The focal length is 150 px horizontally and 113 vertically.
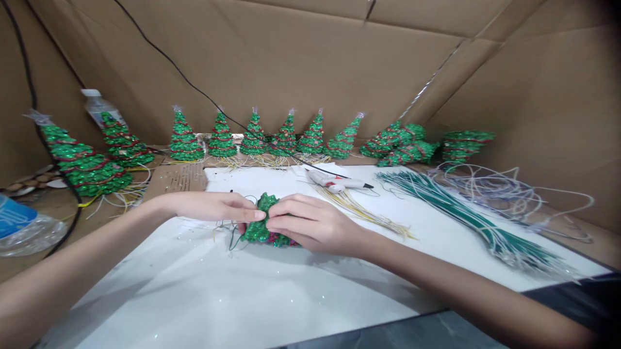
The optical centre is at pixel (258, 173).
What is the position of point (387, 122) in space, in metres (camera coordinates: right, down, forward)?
(0.520, -0.273, 0.620)

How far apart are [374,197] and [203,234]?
403mm

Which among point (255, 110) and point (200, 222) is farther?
point (255, 110)

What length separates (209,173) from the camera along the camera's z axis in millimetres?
428

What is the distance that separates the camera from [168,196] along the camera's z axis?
17.2cm

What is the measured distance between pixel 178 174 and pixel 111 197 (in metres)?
0.140

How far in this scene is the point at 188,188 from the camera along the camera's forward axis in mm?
354

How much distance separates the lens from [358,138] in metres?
0.637

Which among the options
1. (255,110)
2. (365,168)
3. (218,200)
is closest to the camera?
(218,200)

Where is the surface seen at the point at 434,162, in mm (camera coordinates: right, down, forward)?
(672, -59, 585)

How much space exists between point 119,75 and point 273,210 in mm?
593

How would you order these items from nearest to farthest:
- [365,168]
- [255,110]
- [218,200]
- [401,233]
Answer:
[218,200] → [401,233] → [255,110] → [365,168]

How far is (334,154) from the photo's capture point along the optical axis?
1.767ft

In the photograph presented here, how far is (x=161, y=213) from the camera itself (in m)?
0.163

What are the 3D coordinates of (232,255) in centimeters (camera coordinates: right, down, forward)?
(-4.1, 16.7, 23.5)

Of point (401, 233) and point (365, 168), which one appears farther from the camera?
point (365, 168)

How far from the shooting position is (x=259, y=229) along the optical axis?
0.667ft

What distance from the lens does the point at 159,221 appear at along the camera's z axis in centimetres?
16.8

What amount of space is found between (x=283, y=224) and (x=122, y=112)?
615 millimetres

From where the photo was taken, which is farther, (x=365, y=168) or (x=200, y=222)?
(x=365, y=168)

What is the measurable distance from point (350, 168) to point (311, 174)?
175mm

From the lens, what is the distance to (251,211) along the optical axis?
19.2 cm

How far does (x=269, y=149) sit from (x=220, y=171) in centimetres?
22.3
